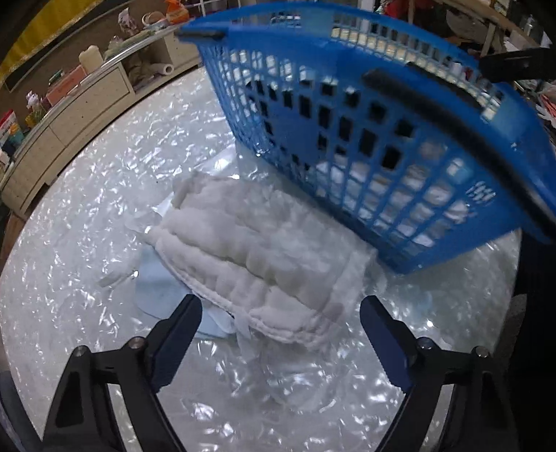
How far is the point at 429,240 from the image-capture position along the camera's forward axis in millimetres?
92

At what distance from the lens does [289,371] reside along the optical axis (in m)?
0.126

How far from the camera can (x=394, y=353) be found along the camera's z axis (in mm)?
66

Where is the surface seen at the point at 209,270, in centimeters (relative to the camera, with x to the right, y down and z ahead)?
(-4.7, 3.0, 14.6)

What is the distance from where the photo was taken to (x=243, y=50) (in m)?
0.084

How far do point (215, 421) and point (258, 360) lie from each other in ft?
0.204

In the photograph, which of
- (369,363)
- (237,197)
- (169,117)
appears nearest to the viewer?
(369,363)

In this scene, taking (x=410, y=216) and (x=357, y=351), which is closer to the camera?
(x=410, y=216)

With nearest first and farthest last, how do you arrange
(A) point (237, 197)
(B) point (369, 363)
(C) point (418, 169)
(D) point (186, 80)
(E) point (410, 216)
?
1. (C) point (418, 169)
2. (E) point (410, 216)
3. (B) point (369, 363)
4. (A) point (237, 197)
5. (D) point (186, 80)

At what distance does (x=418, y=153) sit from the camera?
0.201 ft

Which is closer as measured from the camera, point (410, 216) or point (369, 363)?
point (410, 216)

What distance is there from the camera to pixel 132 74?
1.035 m

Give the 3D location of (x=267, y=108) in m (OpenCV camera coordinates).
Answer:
(-0.006, -0.069, 0.119)

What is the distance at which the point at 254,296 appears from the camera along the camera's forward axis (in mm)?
143

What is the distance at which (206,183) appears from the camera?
172 millimetres

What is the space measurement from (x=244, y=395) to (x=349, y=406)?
74mm

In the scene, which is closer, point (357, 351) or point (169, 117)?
point (357, 351)

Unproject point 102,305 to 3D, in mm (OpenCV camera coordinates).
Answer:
(-163, 72, 149)

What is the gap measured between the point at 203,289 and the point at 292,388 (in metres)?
0.092

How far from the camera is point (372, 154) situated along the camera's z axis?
3.24 inches

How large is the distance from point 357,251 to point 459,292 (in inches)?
4.23

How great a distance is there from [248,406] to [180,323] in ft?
0.299

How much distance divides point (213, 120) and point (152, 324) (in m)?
0.233
